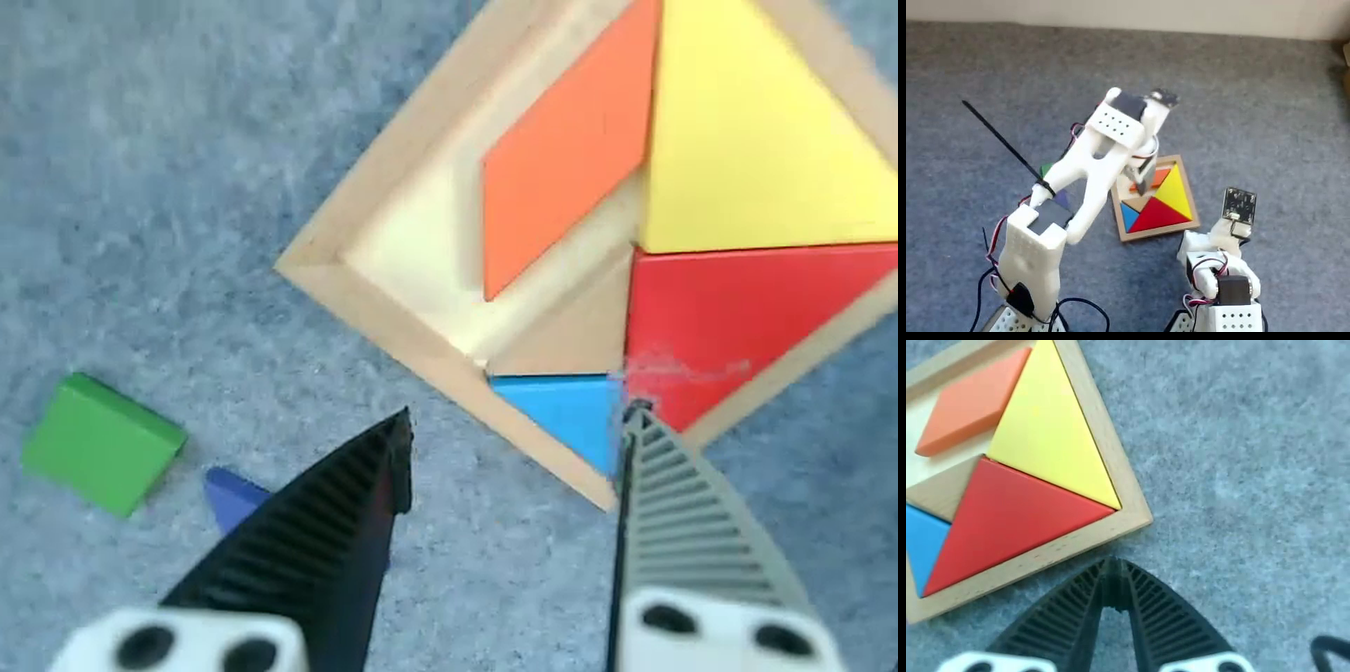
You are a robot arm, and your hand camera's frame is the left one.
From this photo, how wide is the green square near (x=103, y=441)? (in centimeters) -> Around 3.5 cm
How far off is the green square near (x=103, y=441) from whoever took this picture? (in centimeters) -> Around 17.7 cm
